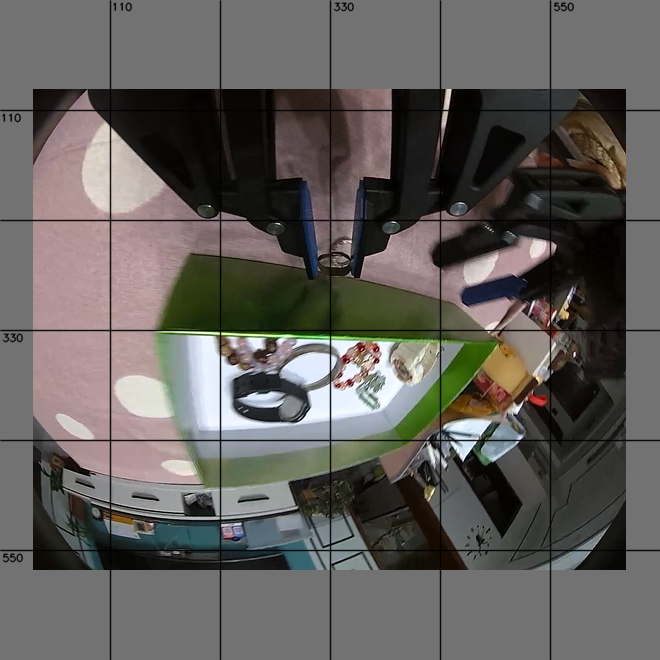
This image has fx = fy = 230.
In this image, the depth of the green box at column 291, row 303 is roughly 10 centimeters.
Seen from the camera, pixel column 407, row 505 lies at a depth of 215 centimeters.
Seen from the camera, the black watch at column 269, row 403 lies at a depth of 23 centimeters.
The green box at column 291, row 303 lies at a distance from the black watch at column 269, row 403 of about 16 centimeters.
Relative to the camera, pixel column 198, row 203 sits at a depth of 6 centimeters.
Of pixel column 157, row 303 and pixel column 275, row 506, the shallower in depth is pixel column 157, row 303.
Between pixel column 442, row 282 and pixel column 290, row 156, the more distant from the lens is pixel column 442, row 282.
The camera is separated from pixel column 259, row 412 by 21 centimeters.
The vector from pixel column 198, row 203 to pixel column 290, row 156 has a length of 7 centimeters.
